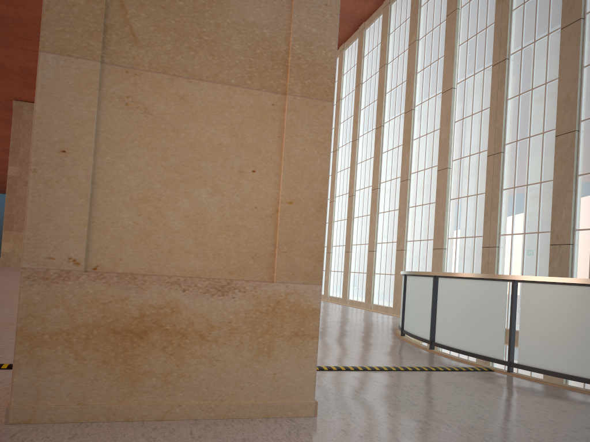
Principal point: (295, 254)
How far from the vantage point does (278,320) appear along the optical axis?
18.2 feet

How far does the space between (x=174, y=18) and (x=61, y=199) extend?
218 cm

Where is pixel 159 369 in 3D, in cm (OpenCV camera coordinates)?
(-137, 117, 516)

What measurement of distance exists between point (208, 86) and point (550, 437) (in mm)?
5196

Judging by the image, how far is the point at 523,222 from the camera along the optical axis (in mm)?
17667

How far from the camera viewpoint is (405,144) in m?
25.7

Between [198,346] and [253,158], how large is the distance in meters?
2.07

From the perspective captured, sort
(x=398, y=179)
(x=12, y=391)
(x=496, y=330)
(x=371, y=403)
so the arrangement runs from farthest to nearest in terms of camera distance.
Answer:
(x=398, y=179), (x=496, y=330), (x=371, y=403), (x=12, y=391)

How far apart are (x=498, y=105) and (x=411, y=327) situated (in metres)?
10.9

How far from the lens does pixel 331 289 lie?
34.2 m

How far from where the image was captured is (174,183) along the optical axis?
525cm

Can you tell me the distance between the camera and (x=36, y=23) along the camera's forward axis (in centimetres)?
3504

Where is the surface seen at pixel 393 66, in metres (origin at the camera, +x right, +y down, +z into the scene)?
(5.37, -10.29, 27.88)

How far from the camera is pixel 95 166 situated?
16.5 ft

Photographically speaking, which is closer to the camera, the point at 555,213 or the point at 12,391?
the point at 12,391

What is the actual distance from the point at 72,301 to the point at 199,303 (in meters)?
1.21

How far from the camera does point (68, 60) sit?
493cm

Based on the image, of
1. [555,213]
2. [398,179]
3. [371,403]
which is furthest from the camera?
[398,179]

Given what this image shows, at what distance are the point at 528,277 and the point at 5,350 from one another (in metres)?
8.83

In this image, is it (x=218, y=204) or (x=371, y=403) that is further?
(x=371, y=403)

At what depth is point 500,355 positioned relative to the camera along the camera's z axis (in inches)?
368

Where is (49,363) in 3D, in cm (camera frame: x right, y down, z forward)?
(-233, 104, 485)
